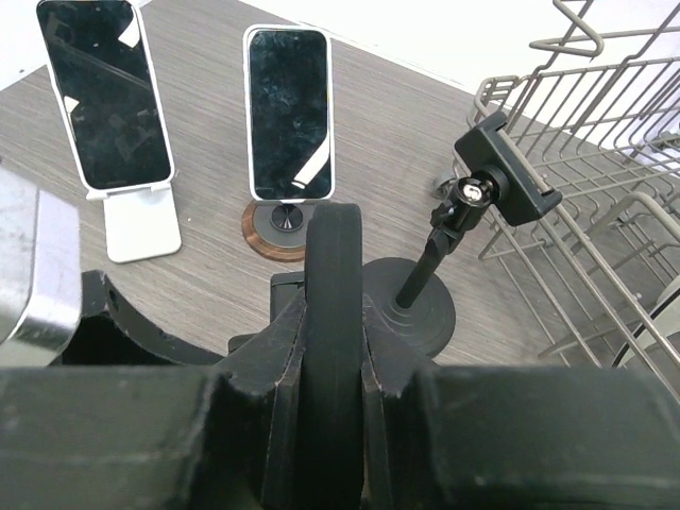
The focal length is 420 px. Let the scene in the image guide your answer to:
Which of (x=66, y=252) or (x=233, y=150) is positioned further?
(x=233, y=150)

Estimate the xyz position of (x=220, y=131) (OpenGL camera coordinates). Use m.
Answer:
(-0.148, 0.151, -0.507)

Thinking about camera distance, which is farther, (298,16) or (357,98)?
(298,16)

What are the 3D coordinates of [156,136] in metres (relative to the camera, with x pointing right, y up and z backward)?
(-0.160, 0.102, -0.358)

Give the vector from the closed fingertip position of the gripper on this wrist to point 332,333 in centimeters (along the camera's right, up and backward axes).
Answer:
(0.1, 0.1, 5.8)

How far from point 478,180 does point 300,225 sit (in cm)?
21.0

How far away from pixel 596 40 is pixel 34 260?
351 millimetres

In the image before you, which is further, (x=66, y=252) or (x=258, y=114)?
(x=258, y=114)

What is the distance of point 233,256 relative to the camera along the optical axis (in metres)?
0.414

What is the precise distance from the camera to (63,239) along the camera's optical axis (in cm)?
8.5

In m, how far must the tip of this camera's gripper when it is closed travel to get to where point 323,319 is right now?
0.057

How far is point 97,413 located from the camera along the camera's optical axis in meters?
0.032

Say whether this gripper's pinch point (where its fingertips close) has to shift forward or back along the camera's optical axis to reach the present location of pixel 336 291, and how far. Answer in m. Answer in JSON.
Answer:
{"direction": "back", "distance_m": 0.053}

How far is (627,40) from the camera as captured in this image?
557 mm

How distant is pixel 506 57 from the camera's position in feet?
2.067

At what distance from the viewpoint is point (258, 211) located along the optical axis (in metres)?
0.436

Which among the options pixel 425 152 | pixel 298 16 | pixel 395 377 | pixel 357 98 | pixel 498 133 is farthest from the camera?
pixel 298 16

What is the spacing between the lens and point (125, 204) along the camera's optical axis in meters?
0.417

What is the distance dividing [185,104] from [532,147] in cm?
44.6

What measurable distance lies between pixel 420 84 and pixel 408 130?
0.368 ft

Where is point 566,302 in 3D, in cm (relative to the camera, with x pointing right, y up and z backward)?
(24.4, -5.2, -44.7)

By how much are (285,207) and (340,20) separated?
1.391 ft

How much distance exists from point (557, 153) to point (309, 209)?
1.258ft

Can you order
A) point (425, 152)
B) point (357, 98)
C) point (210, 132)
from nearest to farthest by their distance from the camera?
point (210, 132) < point (425, 152) < point (357, 98)

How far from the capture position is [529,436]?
30 millimetres

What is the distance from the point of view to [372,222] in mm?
467

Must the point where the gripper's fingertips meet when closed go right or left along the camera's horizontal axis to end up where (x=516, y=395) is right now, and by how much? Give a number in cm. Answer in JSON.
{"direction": "right", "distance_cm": 1.7}
